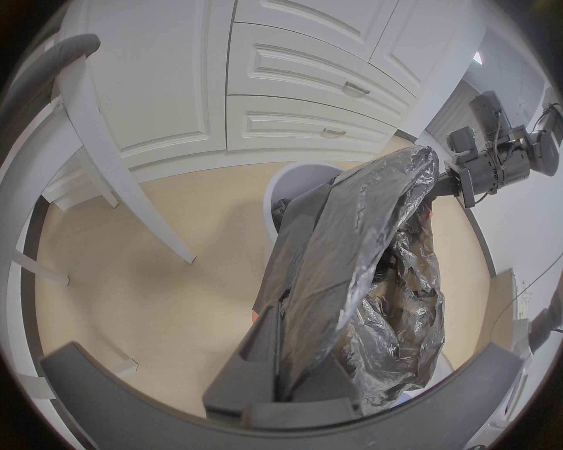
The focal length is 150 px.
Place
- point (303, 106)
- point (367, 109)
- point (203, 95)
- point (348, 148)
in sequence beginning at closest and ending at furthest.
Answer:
point (203, 95) < point (303, 106) < point (367, 109) < point (348, 148)

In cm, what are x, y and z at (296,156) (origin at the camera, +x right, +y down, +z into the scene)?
(6.0, -28.3, 59.1)

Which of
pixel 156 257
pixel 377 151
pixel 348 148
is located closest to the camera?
pixel 156 257

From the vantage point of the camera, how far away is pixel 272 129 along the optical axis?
17.39 inches

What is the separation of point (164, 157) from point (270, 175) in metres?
0.37

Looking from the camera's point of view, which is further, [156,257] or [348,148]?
[348,148]

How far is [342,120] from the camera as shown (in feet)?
1.57

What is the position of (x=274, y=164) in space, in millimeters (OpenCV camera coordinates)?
(-26, -245, 586)

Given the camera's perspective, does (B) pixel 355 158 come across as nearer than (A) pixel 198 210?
No

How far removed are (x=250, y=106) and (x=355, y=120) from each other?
0.41 m

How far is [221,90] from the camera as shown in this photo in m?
0.28

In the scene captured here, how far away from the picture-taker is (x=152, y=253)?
0.33 meters

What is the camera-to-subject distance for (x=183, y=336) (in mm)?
264

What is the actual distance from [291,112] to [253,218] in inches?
13.85

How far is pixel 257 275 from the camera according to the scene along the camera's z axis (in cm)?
37.9

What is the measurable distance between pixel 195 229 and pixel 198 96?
0.35m

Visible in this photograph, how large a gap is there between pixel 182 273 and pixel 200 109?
426 mm

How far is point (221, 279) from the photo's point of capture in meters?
0.35

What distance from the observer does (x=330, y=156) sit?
0.65 meters

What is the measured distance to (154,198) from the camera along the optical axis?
40.2 centimetres

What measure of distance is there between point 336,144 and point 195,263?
2.241ft

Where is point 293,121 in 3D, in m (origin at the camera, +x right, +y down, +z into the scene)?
(0.040, -0.340, 0.435)

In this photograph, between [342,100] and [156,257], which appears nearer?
[156,257]
